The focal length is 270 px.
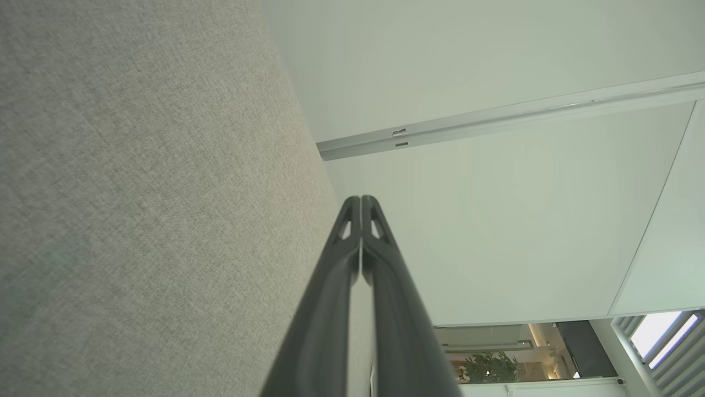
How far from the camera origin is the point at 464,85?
0.594m

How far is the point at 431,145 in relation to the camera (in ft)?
2.296

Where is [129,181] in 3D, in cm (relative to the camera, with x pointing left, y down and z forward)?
(11.2, -0.6, 13.1)

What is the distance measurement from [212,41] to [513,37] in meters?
0.565

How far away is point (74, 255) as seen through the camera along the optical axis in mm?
106

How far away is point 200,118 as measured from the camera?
0.181m

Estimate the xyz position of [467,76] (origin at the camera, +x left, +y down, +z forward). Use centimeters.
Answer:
(-24.9, -25.3, 58.1)

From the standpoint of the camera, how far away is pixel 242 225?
207 mm

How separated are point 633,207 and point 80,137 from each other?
110.3 cm

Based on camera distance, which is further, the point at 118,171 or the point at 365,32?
the point at 365,32

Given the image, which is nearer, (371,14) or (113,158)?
(113,158)

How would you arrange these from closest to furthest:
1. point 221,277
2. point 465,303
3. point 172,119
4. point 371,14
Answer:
point 172,119, point 221,277, point 371,14, point 465,303

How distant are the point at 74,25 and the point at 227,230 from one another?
13.6 cm

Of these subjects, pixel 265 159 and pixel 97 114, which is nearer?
pixel 97 114

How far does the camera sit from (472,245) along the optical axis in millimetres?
893

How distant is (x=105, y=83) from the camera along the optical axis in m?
0.124

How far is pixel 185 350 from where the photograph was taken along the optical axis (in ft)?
0.490

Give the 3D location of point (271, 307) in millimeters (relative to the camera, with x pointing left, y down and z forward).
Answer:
(69, 99, 230)

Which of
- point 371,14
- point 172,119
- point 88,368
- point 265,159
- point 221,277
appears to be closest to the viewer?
point 88,368

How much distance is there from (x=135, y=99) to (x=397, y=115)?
58.5 centimetres

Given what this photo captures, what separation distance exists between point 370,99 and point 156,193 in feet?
1.853

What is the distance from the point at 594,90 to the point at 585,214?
383 millimetres

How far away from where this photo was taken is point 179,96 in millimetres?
166
